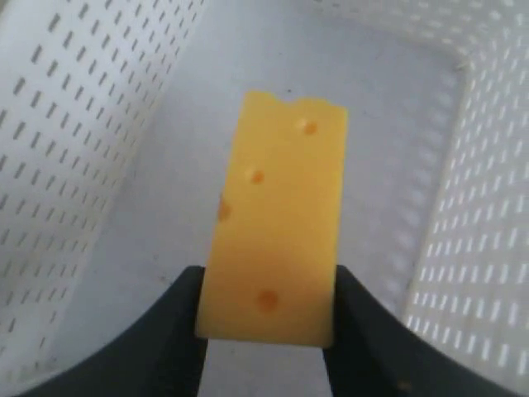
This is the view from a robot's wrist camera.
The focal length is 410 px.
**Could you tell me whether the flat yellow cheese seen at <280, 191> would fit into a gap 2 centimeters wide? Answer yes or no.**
no

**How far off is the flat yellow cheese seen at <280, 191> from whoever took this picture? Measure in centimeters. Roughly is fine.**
Depth: 11 centimeters.

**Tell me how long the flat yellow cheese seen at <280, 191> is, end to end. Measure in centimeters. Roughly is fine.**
About 7 centimeters, I think.

